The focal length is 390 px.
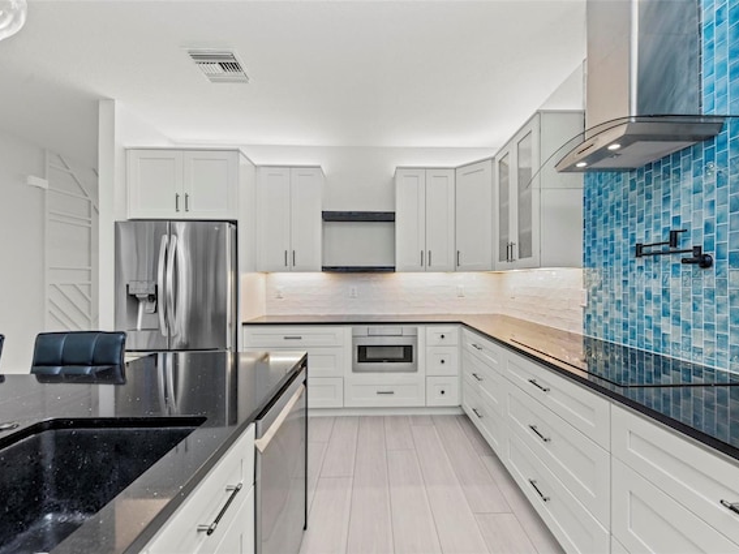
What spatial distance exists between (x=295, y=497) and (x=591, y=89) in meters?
2.47

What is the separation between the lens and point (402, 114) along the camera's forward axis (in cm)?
344

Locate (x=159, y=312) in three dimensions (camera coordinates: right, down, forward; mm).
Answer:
(-1716, 288, 3240)

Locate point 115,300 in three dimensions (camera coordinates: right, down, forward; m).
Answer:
(-2.07, 0.19, 3.24)

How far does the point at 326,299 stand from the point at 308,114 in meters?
1.89

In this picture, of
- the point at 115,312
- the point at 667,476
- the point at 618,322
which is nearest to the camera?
the point at 667,476

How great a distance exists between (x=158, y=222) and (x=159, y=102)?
1005 millimetres

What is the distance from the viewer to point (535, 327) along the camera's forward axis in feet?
10.2

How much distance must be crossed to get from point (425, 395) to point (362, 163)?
8.28ft

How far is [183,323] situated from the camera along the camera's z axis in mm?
3253

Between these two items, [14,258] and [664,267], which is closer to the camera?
[664,267]

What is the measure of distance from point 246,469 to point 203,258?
250cm

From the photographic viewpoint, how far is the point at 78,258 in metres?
5.23

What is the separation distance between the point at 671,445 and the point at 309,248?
3283 mm

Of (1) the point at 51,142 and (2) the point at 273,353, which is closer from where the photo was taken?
(2) the point at 273,353

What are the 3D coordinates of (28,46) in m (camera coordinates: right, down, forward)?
(-2.18, -1.48, 2.56)

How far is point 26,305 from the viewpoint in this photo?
4.37m

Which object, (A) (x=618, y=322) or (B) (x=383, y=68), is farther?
(B) (x=383, y=68)

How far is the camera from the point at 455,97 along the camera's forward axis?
311 centimetres

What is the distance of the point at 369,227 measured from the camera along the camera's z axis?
4.21 m

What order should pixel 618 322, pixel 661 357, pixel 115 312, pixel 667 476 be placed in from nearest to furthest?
pixel 667 476
pixel 661 357
pixel 618 322
pixel 115 312

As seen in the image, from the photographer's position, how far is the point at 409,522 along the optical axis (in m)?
2.08

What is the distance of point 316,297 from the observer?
4298mm
